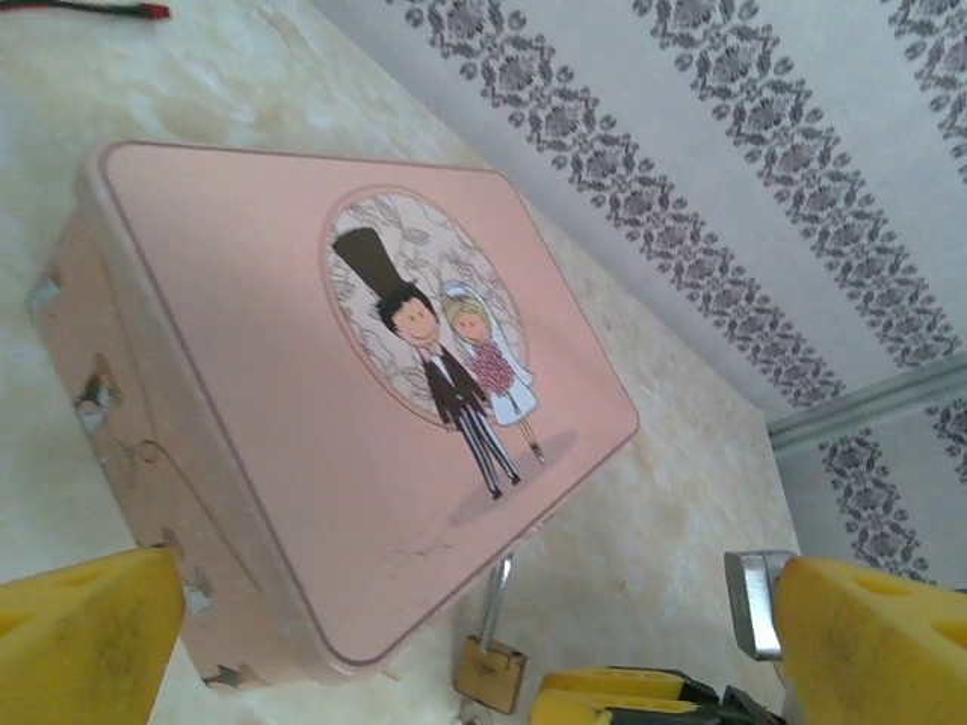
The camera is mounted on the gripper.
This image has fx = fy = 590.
### In the wrist cam view, is the padlock at (x=491, y=665) up or down from where the gripper points, and by how much? Roughly is fine.
17 cm down.

### What is the distance that the fingertips are from the pink tin at (x=340, y=381)? Roughly is fine.
~12 cm.

### How far in front of the tool tip does the padlock at (x=491, y=665) sit along the approach axis, ignoring sideways offset? Roughly is fine.
~12 cm.

